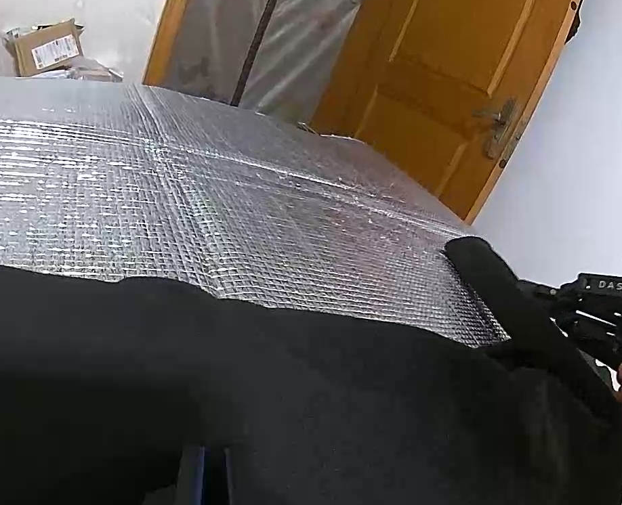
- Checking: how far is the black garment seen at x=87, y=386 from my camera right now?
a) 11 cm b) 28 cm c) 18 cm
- a)
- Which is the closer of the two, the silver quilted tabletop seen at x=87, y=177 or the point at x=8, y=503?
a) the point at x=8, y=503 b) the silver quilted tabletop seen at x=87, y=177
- a)
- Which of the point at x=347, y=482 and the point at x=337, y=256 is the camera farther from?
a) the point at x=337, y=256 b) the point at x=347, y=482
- a)
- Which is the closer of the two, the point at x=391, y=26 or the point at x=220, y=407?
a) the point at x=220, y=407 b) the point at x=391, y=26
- a)
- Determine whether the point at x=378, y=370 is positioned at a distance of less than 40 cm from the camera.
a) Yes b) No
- a)
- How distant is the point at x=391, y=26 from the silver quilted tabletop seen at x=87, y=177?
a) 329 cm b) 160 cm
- b)
